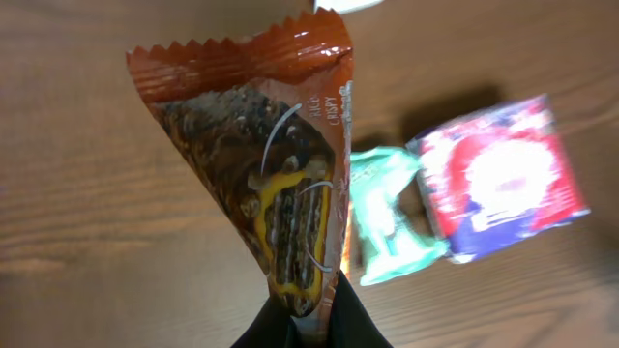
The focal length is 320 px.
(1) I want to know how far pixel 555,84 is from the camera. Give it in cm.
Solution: about 35.0 cm
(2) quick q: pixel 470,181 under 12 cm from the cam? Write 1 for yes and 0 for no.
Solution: 0
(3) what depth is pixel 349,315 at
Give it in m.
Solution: about 0.065 m
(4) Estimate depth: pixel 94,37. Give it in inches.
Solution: about 11.2 in
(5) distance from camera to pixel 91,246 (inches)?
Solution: about 10.9 in
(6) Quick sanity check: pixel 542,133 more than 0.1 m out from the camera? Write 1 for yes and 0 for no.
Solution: 1
